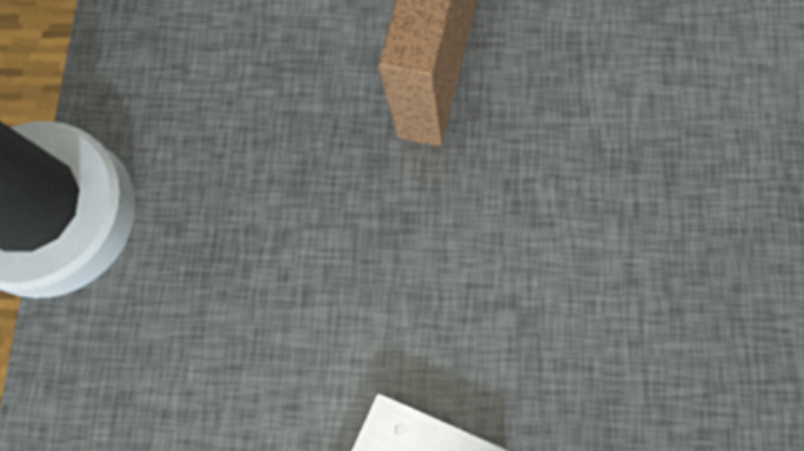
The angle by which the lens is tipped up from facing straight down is 19 degrees.
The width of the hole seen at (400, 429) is 6mm.
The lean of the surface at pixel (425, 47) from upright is 90 degrees.
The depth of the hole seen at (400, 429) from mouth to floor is 5mm.
